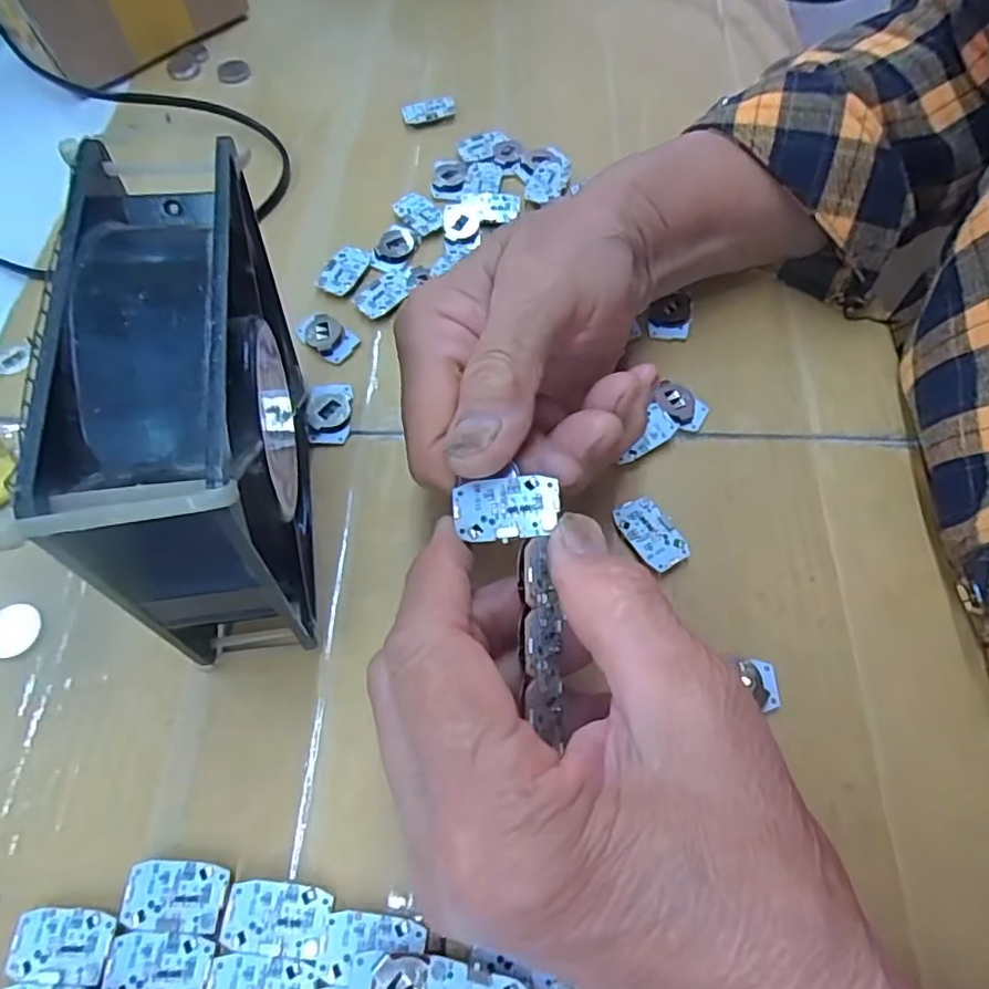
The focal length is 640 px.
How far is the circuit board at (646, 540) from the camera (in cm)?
24.4
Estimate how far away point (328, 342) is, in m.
0.288
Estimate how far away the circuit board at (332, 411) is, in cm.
27.2
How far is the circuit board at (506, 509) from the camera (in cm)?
18.1
